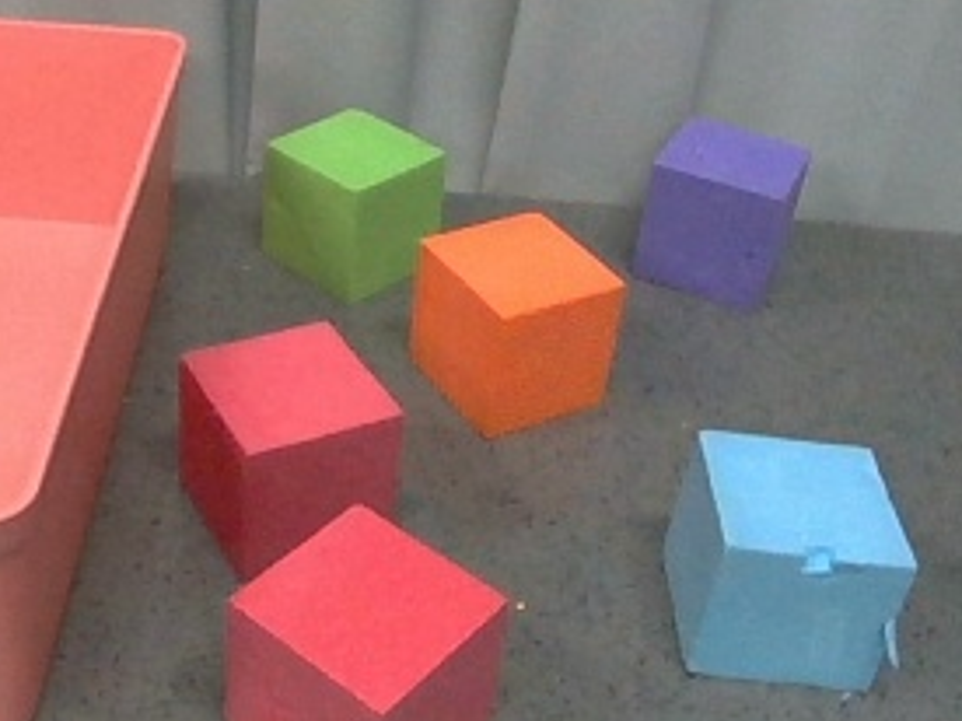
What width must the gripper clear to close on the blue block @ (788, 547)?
84mm, roughly.

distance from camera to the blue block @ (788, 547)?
Estimated at 431mm.

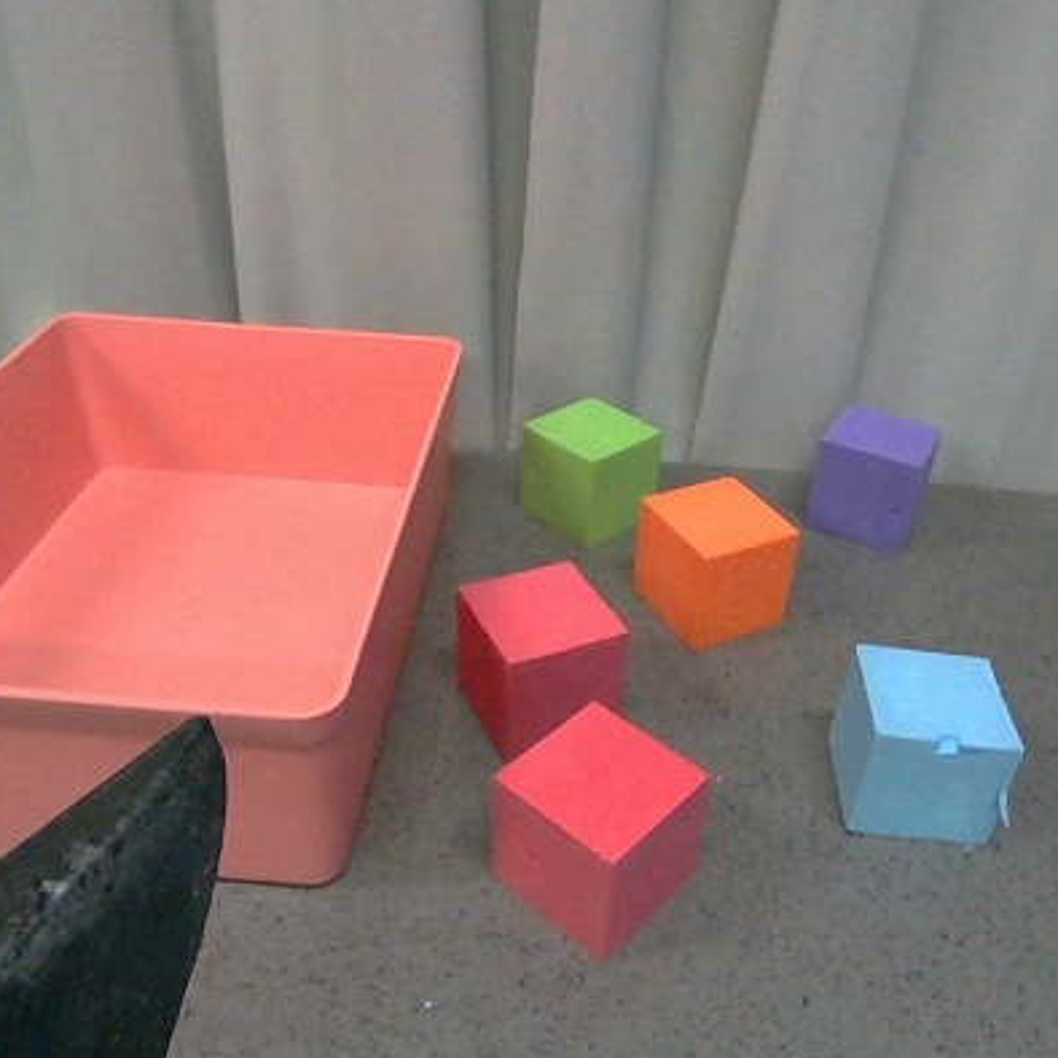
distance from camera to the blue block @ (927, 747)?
Estimated at 430mm.

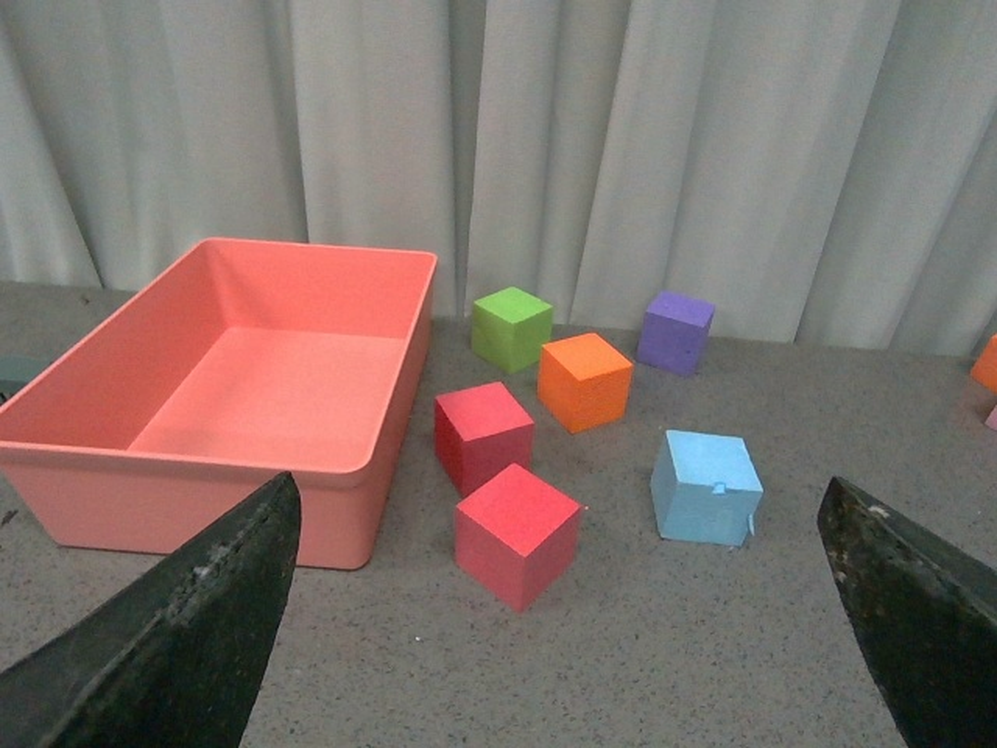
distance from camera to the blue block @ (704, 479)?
Estimated at 434mm.

